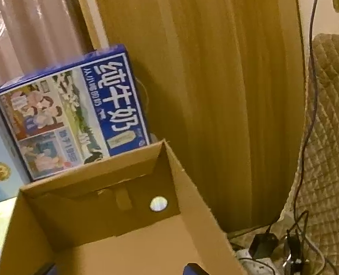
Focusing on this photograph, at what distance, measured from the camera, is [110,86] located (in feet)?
1.954

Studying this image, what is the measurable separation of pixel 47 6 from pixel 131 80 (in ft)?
3.217

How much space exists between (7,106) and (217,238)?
499 millimetres

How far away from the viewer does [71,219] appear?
0.423 m

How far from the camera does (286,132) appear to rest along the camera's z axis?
2.876 ft

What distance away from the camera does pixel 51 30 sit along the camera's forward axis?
1.351 metres

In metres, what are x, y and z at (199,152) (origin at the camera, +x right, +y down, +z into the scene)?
(0.076, 0.037, 0.818)

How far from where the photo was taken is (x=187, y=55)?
714 mm

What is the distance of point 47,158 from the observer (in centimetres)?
63.3

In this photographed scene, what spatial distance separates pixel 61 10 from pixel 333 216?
4.308 feet

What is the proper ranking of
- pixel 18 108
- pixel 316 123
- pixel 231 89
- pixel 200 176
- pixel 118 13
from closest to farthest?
pixel 18 108 < pixel 118 13 < pixel 316 123 < pixel 231 89 < pixel 200 176

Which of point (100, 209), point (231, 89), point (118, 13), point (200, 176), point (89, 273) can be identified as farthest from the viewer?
point (200, 176)

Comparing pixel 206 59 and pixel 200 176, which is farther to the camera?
pixel 200 176

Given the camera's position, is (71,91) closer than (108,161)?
No

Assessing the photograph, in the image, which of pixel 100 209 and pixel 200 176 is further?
pixel 200 176

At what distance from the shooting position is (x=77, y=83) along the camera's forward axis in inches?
22.92

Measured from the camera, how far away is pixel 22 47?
4.281 ft

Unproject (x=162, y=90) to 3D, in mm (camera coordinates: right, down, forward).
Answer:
(-14, -109, 731)

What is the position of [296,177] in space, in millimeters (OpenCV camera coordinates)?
(343, 94, 798)

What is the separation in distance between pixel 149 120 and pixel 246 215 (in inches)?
17.68

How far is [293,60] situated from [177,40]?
0.329 metres

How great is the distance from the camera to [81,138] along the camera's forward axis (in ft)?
2.063

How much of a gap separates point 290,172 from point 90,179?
0.721 metres
